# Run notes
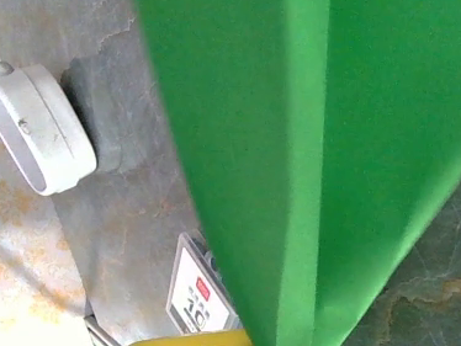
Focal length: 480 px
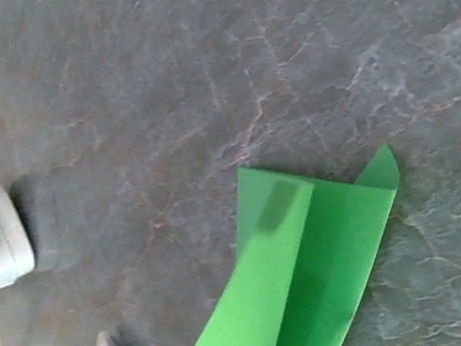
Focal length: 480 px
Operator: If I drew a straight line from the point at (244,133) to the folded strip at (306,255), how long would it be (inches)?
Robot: Somewhere around 2.1 inches.
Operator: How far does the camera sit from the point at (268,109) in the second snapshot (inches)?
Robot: The camera is 6.8 inches from the point at (268,109) in the second snapshot.
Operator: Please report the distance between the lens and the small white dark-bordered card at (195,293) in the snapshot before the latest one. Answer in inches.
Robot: 10.5 inches, roughly.
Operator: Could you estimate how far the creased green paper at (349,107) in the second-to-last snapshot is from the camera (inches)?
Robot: Looks like 4.9 inches.
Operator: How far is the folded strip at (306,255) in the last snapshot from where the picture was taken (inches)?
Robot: Roughly 6.4 inches from the viewpoint.
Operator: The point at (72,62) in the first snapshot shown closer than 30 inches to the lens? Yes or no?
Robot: yes
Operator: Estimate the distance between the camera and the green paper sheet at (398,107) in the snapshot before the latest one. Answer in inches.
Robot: Close to 4.7 inches.
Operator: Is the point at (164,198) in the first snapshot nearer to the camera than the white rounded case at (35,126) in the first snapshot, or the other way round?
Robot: the point at (164,198) in the first snapshot
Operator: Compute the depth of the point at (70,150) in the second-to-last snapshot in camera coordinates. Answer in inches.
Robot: I'd say 14.1 inches.
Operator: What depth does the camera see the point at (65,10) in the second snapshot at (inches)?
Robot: The point at (65,10) in the second snapshot sits about 11.4 inches away.
